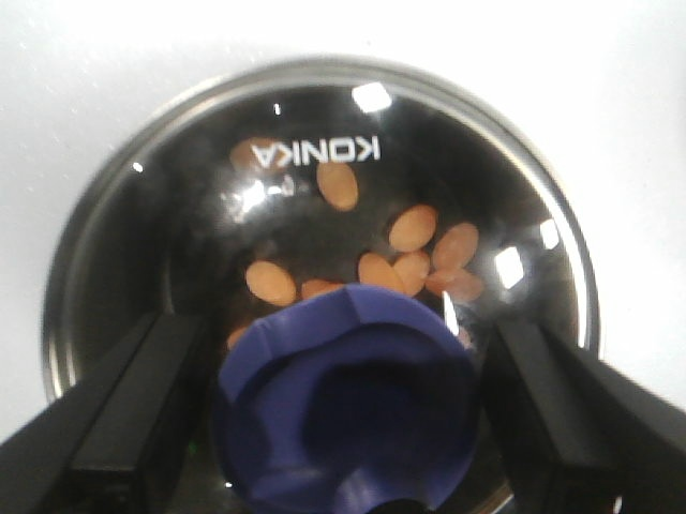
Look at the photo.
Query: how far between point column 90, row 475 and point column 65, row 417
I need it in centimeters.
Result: ~1.1 cm
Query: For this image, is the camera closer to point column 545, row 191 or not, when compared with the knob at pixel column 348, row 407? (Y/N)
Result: N
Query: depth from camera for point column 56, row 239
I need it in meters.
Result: Close to 0.243 m.
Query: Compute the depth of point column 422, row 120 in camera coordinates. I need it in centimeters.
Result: Its depth is about 21.7 cm.
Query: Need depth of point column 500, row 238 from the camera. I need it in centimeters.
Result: Depth: 22.5 cm.
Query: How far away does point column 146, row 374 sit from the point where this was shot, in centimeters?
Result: Roughly 8.5 cm.
